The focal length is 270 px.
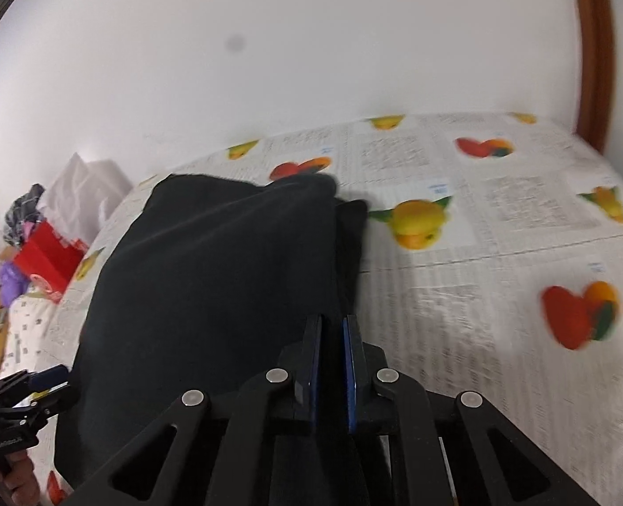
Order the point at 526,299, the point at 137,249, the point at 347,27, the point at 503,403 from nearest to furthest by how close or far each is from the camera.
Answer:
the point at 503,403 < the point at 526,299 < the point at 137,249 < the point at 347,27

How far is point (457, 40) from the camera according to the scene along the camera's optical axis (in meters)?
0.276

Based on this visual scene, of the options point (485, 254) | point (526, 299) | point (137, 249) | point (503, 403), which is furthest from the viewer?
point (137, 249)

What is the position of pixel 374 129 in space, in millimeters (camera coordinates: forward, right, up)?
(367, 90, 184)

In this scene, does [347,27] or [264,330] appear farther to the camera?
[347,27]

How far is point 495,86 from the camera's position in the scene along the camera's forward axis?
312mm

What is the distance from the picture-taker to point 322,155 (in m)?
0.348

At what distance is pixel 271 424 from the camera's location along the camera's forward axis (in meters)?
0.062

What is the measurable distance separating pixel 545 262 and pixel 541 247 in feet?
0.054

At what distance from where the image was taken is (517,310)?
14.2 cm

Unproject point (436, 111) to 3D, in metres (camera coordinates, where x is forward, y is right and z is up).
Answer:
(0.371, 0.201, 0.236)

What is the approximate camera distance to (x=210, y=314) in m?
0.137

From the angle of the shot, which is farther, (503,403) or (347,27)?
(347,27)

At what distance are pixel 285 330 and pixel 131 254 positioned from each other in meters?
0.172

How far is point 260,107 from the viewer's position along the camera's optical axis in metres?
0.413

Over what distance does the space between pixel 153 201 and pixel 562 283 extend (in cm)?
42.1

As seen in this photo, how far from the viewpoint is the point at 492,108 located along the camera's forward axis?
13.43 inches

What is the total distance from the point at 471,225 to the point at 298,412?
0.676ft

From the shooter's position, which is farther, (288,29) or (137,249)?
(288,29)

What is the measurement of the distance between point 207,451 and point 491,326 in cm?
16.8

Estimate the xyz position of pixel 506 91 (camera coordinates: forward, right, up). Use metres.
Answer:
(0.311, 0.322, 0.277)

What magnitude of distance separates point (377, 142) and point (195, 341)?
319 millimetres

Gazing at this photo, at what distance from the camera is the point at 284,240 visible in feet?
0.511
